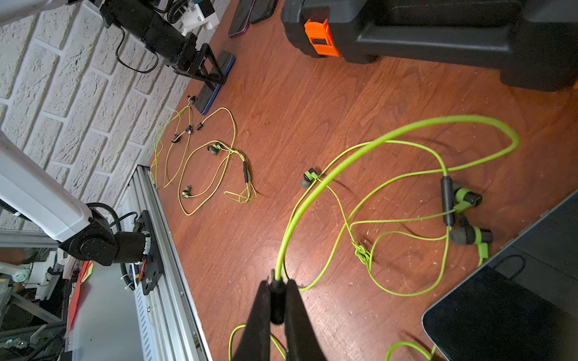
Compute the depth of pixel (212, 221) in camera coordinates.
It's about 0.362 m away.

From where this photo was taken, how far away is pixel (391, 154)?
Its depth is about 0.207 m.

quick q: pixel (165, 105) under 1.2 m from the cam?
yes

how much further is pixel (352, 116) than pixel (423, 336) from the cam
Approximately 0.083 m.

